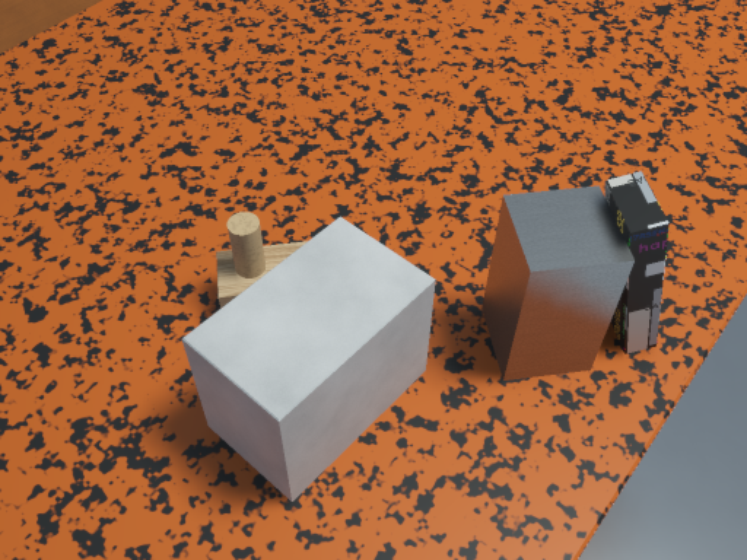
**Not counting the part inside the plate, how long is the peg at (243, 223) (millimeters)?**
43

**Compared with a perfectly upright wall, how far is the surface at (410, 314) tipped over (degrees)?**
1

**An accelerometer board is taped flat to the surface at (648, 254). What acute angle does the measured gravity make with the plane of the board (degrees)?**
0

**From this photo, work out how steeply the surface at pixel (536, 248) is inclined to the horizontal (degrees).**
0

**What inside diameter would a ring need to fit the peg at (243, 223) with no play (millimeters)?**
21

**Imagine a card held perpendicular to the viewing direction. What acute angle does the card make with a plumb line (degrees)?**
50

